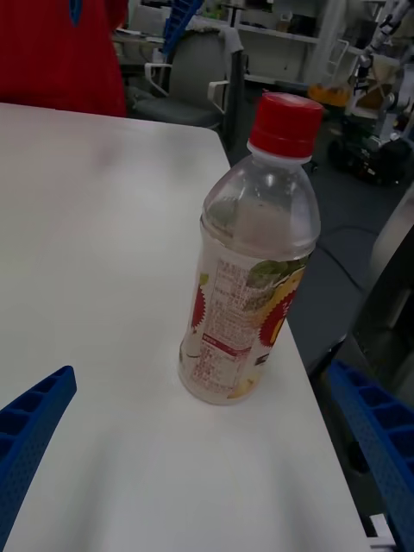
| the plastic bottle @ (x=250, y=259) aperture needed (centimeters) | 6 |
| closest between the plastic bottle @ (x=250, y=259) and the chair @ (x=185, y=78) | plastic bottle |
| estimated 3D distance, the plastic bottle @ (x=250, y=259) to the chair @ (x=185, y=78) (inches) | 115 |
